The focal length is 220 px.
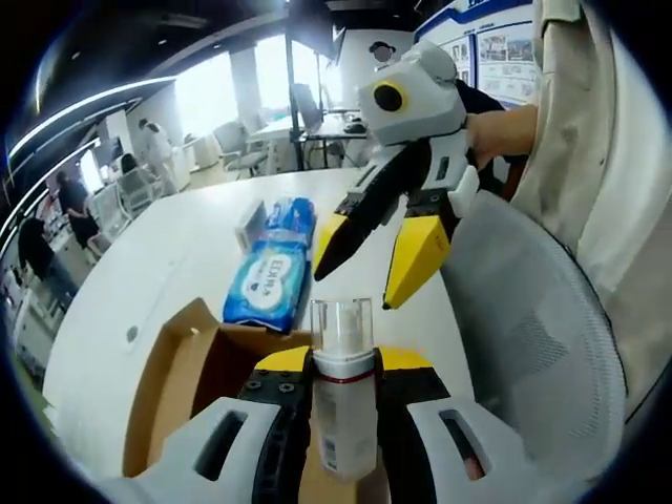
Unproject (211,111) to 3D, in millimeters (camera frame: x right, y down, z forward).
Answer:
(-2916, -3042, 3526)

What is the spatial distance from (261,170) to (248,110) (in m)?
2.514

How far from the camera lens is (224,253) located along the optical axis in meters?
0.444

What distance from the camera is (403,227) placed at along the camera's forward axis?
0.114 metres

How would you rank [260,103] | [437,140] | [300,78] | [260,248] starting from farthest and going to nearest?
[260,103]
[300,78]
[260,248]
[437,140]

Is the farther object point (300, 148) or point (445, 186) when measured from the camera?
point (300, 148)

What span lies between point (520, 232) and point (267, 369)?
1.074 ft

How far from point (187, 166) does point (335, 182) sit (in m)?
4.134

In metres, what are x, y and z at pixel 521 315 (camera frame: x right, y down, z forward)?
(0.240, 0.089, 0.220)

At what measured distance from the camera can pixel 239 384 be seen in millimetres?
209

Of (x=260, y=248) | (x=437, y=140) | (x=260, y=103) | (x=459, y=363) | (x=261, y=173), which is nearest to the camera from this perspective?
(x=437, y=140)

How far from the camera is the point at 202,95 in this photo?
10.601 ft

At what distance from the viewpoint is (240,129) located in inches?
98.97

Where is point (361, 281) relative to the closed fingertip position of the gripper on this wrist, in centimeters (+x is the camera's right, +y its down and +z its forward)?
(3.2, 0.2, 23.9)

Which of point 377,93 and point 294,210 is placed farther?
point 294,210

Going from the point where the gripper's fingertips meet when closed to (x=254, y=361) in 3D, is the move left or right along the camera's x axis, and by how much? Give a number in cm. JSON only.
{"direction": "left", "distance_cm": 11.5}

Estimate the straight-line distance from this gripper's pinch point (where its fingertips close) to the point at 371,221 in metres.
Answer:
0.084

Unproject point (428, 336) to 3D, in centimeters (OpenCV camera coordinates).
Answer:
(11.7, 11.9, 27.4)

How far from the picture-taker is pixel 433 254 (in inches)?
4.16

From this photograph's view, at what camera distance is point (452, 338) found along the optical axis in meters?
0.267

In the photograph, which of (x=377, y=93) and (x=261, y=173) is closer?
(x=377, y=93)

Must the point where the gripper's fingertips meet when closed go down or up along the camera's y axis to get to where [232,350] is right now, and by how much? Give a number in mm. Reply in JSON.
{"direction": "down", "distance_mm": 65}

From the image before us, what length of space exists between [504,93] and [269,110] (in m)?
3.695

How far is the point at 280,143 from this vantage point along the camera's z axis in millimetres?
2163

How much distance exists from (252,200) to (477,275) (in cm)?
62.9

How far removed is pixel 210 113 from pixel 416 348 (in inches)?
215.07

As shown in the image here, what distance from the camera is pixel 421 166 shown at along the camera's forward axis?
0.543 ft
